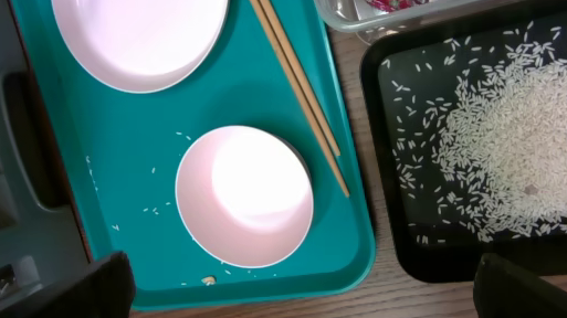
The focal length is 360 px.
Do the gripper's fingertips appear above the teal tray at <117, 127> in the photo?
no
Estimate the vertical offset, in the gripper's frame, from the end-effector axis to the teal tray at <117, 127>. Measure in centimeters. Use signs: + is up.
-6.8
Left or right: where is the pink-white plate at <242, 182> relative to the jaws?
left
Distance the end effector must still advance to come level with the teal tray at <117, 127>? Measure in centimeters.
26.5
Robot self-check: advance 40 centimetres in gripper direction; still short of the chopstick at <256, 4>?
no
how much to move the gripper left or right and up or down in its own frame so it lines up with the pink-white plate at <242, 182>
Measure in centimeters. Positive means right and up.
(-5.7, -10.3)
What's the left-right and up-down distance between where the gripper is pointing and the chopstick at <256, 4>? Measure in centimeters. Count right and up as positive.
(-4.0, +5.0)
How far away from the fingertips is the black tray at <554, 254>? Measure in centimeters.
26.5
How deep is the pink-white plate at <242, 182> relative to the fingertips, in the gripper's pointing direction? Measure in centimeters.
21.6
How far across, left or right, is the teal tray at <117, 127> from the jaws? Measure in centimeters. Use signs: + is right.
-19.0
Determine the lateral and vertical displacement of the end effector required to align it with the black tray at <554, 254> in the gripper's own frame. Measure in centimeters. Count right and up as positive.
(+19.1, -12.0)
